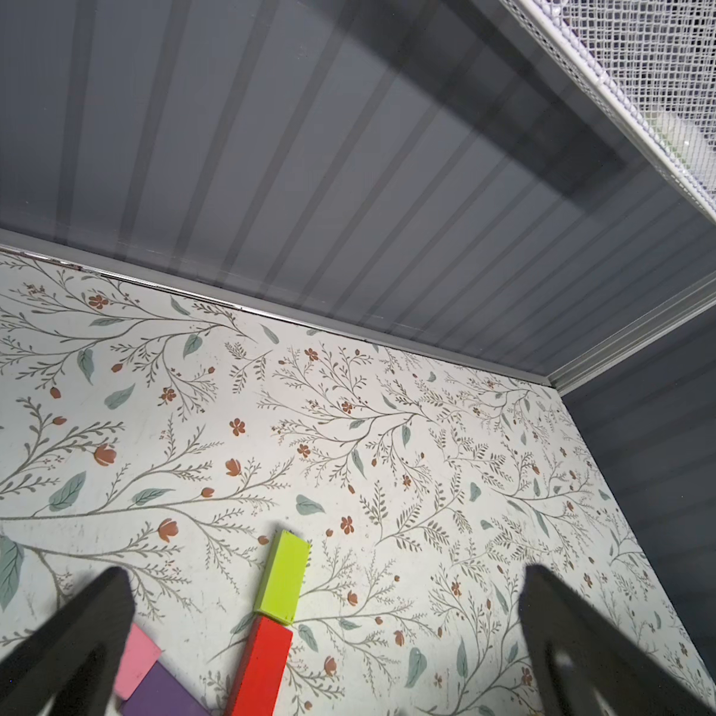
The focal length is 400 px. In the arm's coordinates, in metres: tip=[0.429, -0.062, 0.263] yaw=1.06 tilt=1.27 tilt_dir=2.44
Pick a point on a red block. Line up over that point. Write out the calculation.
Red block: at (269, 639)
Going straight down, the gripper lands at: (123, 687)
Gap right in the image ≈ 0.091 m
Gap up in the image ≈ 0.028 m
Image right, in the arm's axes = (cos(yaw), sin(yaw)) = (cos(1.06), sin(1.06)) = (0.489, 0.872)
Image up, in the arm's axes = (-sin(yaw), cos(yaw)) = (-0.872, 0.489)
Move = gap right × image right + gap up × image up = 0.091 × (0.489, 0.872) + 0.028 × (-0.872, 0.489) = (0.020, 0.093) m
New position = tip + move = (0.429, -0.062) + (0.020, 0.093) = (0.449, 0.031) m
Distance to move = √(0.020² + 0.093²) = 0.095 m
Already lined up (within 0.02 m)? 0.095 ≥ 0.02, so no
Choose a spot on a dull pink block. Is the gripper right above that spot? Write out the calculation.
Dull pink block: at (142, 652)
Going straight down, the gripper lands at: (123, 687)
Gap right in the image ≈ 0.003 m
Gap up in the image ≈ 0.015 m
Image right, in the arm's axes = (cos(yaw), sin(yaw)) = (cos(1.06), sin(1.06)) = (0.489, 0.872)
Image up, in the arm's axes = (-sin(yaw), cos(yaw)) = (-0.872, 0.489)
Move = gap right × image right + gap up × image up = 0.003 × (0.489, 0.872) + 0.015 × (-0.872, 0.489) = (-0.012, 0.010) m
New position = tip + move = (0.429, -0.062) + (-0.012, 0.010) = (0.417, -0.052) m
Distance to move = √((-0.012)² + 0.010²) = 0.016 m
Lined up (within 0.02 m)? 0.016 < 0.02, so yes
